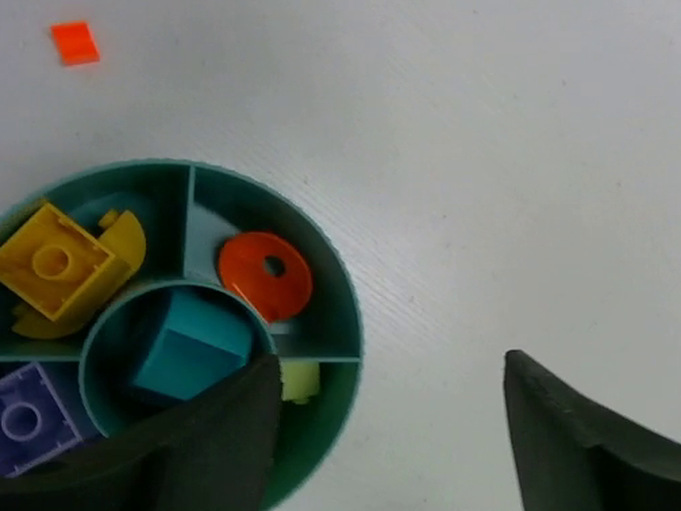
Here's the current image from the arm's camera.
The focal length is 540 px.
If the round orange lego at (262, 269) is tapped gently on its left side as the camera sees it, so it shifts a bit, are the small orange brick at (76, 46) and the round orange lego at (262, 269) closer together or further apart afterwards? Further apart
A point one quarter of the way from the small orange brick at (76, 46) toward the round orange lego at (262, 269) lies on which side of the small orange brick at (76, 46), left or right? Right
